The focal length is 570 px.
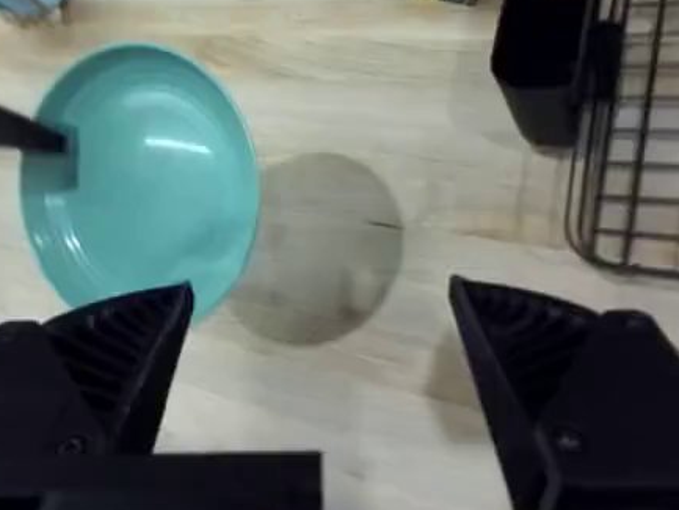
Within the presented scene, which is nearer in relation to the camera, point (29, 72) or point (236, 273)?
point (236, 273)

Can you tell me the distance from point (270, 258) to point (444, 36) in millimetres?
264

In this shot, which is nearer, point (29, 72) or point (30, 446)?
point (30, 446)

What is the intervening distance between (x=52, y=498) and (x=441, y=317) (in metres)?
0.402

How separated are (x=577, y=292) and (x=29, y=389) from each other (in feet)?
1.336

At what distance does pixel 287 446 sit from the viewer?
505 mm

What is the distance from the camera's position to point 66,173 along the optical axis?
0.367 m

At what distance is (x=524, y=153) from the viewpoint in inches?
19.19

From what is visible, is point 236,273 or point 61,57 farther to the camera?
point 61,57

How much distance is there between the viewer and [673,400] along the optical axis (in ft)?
0.435

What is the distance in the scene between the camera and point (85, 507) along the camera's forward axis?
10.4 cm

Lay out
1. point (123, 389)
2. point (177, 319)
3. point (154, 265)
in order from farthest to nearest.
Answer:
point (154, 265), point (177, 319), point (123, 389)

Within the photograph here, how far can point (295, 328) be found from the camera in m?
0.524

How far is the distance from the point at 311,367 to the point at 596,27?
1.142 feet

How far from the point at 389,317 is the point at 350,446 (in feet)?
0.369

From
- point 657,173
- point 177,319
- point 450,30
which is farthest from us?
point 450,30

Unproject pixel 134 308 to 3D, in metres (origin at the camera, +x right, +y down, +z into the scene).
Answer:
(-0.062, 0.016, 0.171)

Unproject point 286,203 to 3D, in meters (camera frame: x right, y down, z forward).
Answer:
(-0.052, -0.050, 0.554)

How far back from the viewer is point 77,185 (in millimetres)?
370

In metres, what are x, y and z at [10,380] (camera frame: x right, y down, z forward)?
(-0.080, 0.030, 0.136)

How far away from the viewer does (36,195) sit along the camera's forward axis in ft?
1.203

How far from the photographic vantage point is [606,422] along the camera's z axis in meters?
0.127

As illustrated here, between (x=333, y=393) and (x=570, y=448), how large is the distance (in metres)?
0.391
